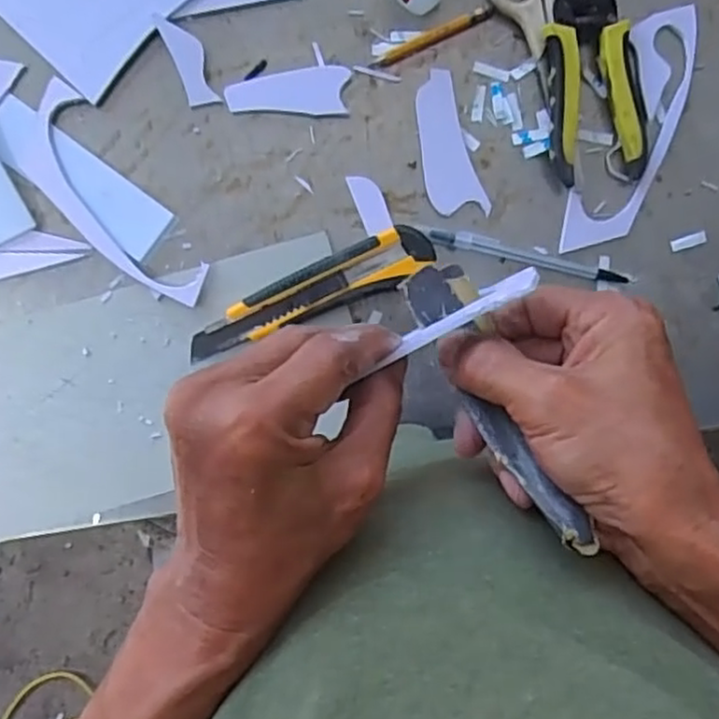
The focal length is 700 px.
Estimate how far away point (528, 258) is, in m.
0.47
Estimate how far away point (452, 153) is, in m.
0.47
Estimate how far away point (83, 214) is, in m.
0.46
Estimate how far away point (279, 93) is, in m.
0.47
